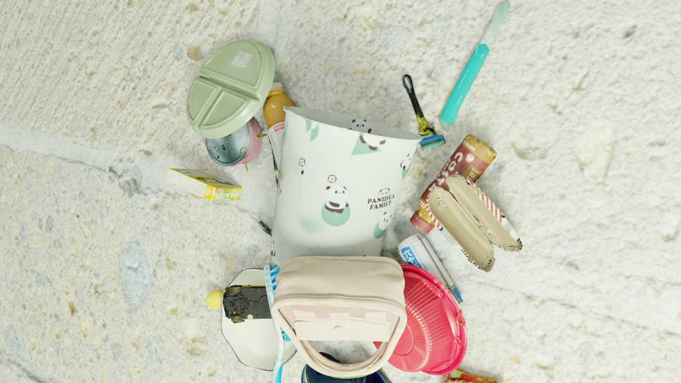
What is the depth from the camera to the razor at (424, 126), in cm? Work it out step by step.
Opposite edges: (407, 74), (428, 148)
True size across the line of sight: about 13.3 cm
Size in the image = sqrt((428 - 407)^2 + (148 - 74)^2) = 77 px
Focal length: about 490 px
Depth = focal length * true size / size in the image = 490 * 13.3 / 77 = 84.6 cm
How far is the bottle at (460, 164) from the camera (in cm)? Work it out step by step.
Opposite edges: (484, 142), (418, 230)
True size across the line of sight: about 18.0 cm
Size in the image = sqrt((484 - 418)^2 + (230 - 142)^2) = 110 px
Depth = focal length * true size / size in the image = 490 * 18.0 / 110 = 80.2 cm
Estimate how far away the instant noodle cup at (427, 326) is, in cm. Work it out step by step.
Opposite edges: (413, 265), (413, 372)
True size across the line of sight: about 17.6 cm
Size in the image = 372 - 265 = 107 px
Depth = focal length * true size / size in the image = 490 * 17.6 / 107 = 80.6 cm
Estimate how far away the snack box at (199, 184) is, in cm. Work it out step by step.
Opposite edges: (167, 171), (240, 198)
True size across the line of sight: about 16.6 cm
Size in the image = sqrt((240 - 167)^2 + (198 - 171)^2) = 78 px
Depth = focal length * true size / size in the image = 490 * 16.6 / 78 = 104.3 cm
